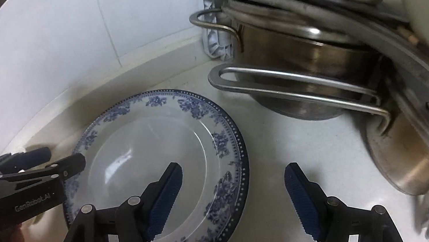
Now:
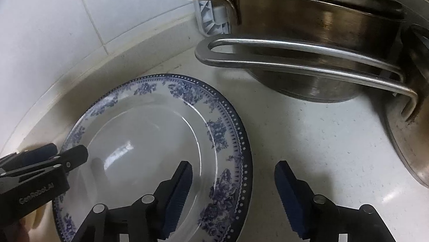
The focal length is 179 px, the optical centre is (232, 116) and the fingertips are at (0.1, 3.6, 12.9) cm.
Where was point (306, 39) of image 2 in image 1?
[298, 69]
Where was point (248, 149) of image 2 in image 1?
[246, 156]
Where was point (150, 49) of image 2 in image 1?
[160, 65]
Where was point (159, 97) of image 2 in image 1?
[169, 110]
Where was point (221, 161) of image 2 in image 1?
[223, 165]
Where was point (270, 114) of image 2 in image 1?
[264, 128]
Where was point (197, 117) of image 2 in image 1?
[203, 129]
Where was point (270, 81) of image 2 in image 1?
[265, 101]
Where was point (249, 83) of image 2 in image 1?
[247, 102]
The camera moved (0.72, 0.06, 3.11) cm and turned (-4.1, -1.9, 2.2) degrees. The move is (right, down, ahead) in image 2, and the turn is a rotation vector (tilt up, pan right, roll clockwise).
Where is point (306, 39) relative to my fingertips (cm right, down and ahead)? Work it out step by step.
Match in image 1: (298, 69)
Lens distortion: too large to triangulate
Depth by eye ≈ 11.0 cm
Right of the camera ≈ 5.2 cm
Down from the camera ≈ -5.4 cm
From the fingertips = (right, down, depth) − fingertips = (5.2, -5.4, 11.0) − (0.1, 3.6, 12.9) = (5.1, -9.0, -1.9) cm
Is that point where the fingertips would close? no
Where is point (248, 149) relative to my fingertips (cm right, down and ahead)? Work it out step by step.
Match in image 1: (246, 156)
Lens distortion: small
With the camera's turn undone = (246, 156) rotated by (4.1, 1.9, -2.2) degrees = (253, 142)
Disparity in y = 142 − 149 = -7 px, too small to triangulate
Depth by eye ≈ 11.9 cm
Right of the camera = (x − centre x) × depth ÷ focal length = (248 − 232) × 11.9 ÷ 179 = 1.1 cm
Down from the camera = (y − centre y) × depth ÷ focal length = (149 − 116) × 11.9 ÷ 179 = 2.2 cm
From the fingertips = (right, down, depth) − fingertips = (1.1, 2.2, 11.9) − (0.1, 3.6, 12.9) = (1.0, -1.4, -1.0) cm
Is that point where the fingertips would close? maybe
